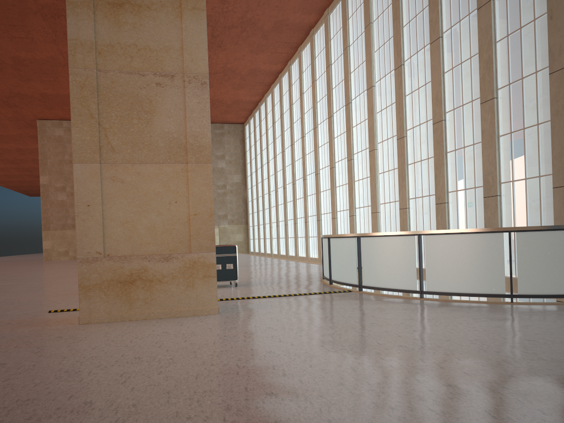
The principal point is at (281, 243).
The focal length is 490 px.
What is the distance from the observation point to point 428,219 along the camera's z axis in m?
22.3

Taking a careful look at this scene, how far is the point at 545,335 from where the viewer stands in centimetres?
783

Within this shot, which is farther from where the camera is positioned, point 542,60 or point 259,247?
point 259,247

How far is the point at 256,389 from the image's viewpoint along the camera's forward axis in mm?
5596

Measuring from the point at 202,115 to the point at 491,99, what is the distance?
1155 cm

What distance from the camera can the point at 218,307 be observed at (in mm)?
11370

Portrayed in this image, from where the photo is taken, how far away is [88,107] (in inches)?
421

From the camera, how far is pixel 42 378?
253 inches

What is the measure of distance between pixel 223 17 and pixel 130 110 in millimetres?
26650

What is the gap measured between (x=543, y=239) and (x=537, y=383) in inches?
259

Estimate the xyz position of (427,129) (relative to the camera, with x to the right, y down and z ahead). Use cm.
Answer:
(658, -517, 2203)

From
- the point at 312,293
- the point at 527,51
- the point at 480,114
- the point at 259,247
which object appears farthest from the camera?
the point at 259,247

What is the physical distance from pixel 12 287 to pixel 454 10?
22.2 metres

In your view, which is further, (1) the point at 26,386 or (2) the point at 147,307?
(2) the point at 147,307

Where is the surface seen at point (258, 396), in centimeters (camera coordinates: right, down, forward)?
(-26, 168, 532)

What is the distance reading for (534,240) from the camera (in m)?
11.1

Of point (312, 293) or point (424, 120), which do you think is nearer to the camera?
point (312, 293)

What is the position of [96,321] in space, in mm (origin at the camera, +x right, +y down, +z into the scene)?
(-4072, 1724, 10709)

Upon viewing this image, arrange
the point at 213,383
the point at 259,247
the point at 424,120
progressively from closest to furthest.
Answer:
the point at 213,383 < the point at 424,120 < the point at 259,247

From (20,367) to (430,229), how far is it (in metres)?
18.5

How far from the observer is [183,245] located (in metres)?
11.2

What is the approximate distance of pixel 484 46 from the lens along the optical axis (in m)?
17.9

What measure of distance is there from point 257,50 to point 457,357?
126 ft
